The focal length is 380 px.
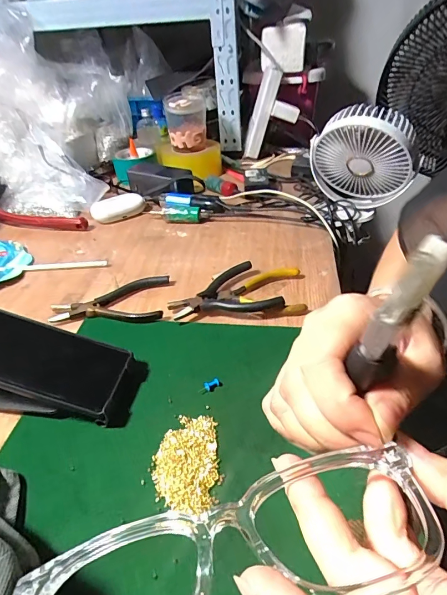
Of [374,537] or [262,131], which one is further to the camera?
[262,131]

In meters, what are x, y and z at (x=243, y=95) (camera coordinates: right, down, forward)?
(0.049, -0.488, 0.911)

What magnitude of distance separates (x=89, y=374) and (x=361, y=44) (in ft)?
3.772

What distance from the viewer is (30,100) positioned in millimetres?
763

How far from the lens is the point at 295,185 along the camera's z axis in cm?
72.1

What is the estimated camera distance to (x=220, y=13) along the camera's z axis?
0.721m

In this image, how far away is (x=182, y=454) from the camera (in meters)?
0.305

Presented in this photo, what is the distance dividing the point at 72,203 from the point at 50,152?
94 millimetres

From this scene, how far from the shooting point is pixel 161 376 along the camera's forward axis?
0.378 meters

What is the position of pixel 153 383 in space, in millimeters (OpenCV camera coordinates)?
(-68, 84, 371)

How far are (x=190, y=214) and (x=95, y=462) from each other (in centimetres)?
40.9

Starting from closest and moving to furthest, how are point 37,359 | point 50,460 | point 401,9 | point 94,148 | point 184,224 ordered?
point 50,460
point 37,359
point 184,224
point 94,148
point 401,9

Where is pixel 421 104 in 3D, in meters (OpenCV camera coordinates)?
(0.393, -0.383, 0.750)

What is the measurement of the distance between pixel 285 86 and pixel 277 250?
47.4cm

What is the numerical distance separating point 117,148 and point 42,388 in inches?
25.93

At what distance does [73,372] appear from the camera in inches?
13.70

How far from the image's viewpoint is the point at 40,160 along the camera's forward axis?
2.141ft

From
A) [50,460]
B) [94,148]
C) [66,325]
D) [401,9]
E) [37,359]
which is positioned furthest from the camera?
[401,9]

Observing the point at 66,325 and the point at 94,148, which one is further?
the point at 94,148

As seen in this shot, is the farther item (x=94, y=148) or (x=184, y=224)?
(x=94, y=148)

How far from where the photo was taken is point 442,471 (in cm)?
14.1

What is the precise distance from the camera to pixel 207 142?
785 millimetres

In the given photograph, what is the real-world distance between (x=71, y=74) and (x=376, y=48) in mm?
836
